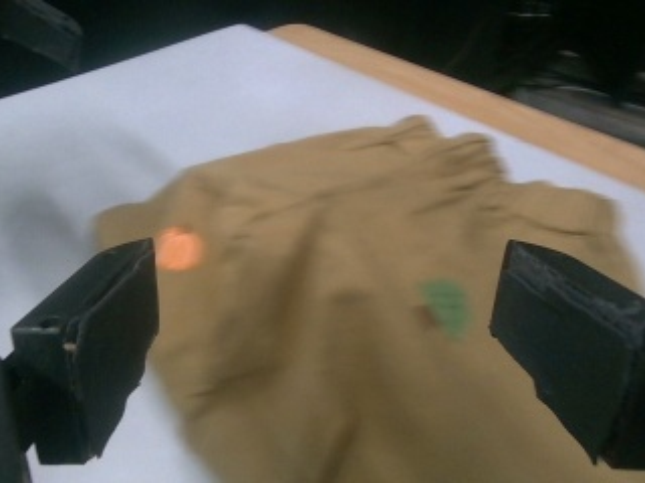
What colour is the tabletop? The tabletop is white.
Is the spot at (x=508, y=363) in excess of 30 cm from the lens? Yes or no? no
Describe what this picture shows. A crumpled brown cloth item with an orange spot and a green spot lies on a white table with a wood-coloured edge, between two black gripper fingers.
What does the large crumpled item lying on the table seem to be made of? Fabric or cloth
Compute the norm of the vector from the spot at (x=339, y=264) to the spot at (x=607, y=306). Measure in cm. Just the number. 18.1
